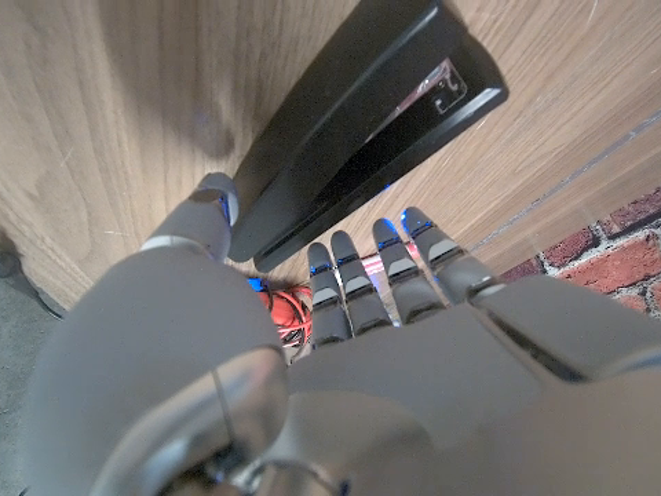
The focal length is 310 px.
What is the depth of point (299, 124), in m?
0.125
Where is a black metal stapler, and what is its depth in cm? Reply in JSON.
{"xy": [360, 128], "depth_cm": 11.9}
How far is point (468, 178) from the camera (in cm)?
25.0
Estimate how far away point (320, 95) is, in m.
0.117
